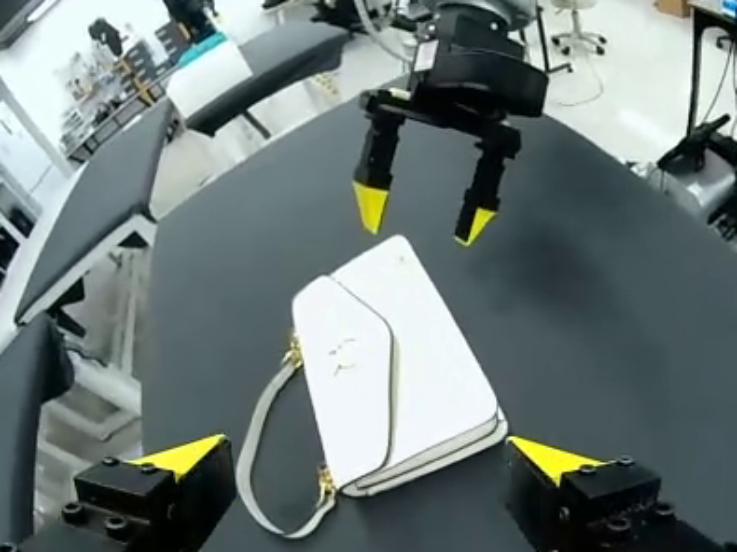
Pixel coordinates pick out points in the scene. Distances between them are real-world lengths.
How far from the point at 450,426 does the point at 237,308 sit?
343mm

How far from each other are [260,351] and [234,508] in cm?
18.0

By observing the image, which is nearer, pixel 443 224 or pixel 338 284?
pixel 338 284

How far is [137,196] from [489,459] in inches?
46.02

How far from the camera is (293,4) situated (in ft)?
13.246

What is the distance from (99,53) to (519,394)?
5857 mm

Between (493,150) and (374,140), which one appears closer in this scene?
(374,140)

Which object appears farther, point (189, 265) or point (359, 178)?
point (189, 265)

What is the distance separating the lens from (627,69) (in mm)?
1932

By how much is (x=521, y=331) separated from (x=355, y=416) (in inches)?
6.57

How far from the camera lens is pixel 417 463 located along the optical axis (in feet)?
0.830

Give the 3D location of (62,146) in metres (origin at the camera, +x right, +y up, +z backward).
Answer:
(-4.347, 1.970, -4.186)

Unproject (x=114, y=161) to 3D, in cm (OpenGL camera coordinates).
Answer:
(-121.7, 58.1, -157.2)

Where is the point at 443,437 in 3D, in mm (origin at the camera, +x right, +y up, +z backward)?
(49, -105, -240)

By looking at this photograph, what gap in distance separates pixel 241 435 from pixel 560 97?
2328mm

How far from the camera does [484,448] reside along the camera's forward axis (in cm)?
27.7

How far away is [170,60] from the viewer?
4052 mm

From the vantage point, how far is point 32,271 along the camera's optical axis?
1202mm

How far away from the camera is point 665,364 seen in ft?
0.846

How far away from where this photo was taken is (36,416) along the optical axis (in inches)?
26.26

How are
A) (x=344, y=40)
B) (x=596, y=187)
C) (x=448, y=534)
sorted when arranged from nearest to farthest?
(x=448, y=534)
(x=596, y=187)
(x=344, y=40)

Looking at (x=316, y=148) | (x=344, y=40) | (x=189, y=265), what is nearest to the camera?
(x=189, y=265)

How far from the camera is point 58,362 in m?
0.858
